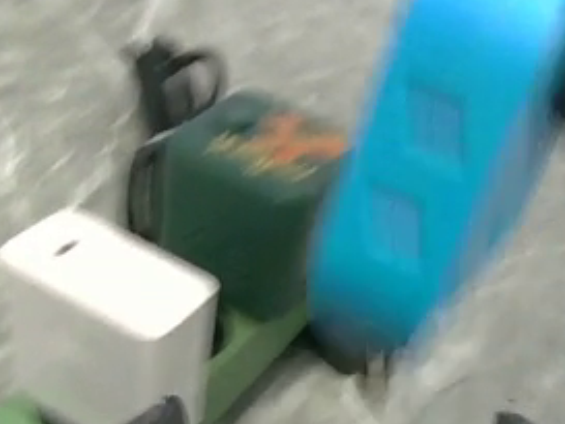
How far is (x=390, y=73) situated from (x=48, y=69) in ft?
1.313

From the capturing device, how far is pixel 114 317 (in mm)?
214

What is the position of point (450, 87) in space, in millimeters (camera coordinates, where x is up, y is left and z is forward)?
(13, -18, 86)

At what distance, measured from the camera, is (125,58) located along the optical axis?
0.493 m

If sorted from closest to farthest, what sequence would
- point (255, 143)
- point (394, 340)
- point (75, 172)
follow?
point (394, 340) → point (255, 143) → point (75, 172)

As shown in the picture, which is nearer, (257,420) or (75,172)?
(257,420)

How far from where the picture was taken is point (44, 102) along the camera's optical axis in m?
0.437

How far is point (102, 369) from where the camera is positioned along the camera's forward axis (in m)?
0.227

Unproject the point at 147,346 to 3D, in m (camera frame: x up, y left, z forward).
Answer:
(-0.035, 0.034, 0.211)

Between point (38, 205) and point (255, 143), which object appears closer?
point (255, 143)

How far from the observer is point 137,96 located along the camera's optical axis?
468mm

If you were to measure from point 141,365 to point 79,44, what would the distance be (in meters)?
0.312

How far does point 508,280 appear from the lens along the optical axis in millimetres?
452

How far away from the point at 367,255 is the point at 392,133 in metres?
0.014

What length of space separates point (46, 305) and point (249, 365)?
100mm

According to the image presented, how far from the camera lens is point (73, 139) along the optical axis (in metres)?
0.421

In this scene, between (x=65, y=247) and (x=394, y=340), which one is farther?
(x=65, y=247)

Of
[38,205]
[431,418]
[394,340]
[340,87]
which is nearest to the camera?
[394,340]

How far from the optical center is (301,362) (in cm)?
35.3

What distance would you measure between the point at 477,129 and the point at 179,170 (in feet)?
0.676

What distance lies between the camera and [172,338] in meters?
0.215

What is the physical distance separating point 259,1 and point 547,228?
265mm

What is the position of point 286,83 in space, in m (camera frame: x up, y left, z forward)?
(0.080, -0.004, 0.535)
